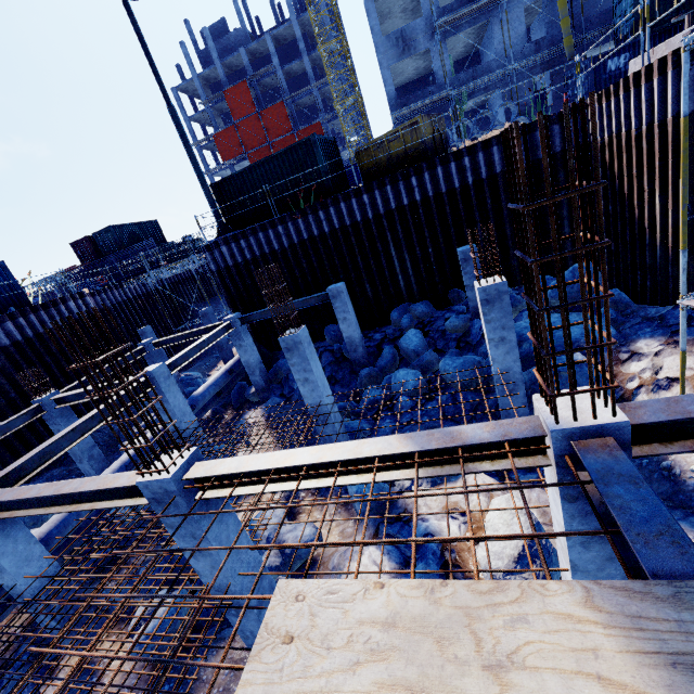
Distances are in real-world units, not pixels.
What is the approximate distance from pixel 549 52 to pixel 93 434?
3475 centimetres

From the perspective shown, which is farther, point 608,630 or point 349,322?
point 349,322

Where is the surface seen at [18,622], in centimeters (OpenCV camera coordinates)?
(-823, 693, 871)

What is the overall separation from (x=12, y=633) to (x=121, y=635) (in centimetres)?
282

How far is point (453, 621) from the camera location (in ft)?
6.84

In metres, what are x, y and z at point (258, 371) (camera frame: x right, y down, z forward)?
(-4.03, 1.11, 15.80)

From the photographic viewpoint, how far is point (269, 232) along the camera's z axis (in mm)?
15578

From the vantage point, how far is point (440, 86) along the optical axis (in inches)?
979

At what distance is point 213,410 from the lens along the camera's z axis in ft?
57.8

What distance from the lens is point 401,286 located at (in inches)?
604

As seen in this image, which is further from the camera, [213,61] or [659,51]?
[213,61]

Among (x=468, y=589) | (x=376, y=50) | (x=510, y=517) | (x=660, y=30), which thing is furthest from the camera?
(x=376, y=50)

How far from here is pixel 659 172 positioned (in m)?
8.28

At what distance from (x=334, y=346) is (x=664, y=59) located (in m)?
12.8

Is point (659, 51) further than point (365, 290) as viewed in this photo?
No

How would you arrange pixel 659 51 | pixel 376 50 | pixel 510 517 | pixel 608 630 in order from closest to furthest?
pixel 608 630
pixel 510 517
pixel 659 51
pixel 376 50

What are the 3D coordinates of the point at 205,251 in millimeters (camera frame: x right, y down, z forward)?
(-6793, -4606, 16656)

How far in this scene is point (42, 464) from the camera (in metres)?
7.64

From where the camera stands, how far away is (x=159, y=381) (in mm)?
10656

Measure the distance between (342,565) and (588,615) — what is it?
612 cm

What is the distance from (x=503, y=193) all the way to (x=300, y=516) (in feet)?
43.6

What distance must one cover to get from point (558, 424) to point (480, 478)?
4560 mm

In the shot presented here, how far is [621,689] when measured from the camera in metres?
1.62
